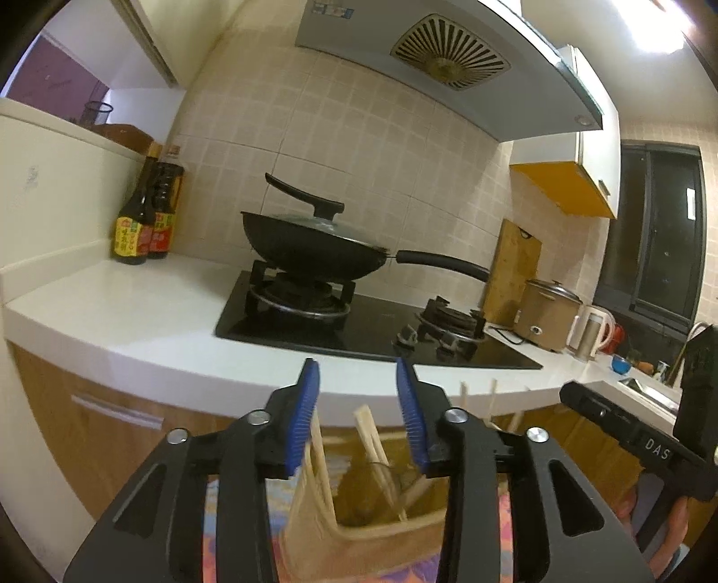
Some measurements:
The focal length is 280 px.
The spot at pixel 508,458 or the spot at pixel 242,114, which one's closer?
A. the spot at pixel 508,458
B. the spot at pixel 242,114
A. the spot at pixel 508,458
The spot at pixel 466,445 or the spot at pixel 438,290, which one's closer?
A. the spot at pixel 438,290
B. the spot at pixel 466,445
B. the spot at pixel 466,445
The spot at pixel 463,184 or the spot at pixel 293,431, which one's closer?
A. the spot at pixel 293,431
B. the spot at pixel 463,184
A. the spot at pixel 293,431
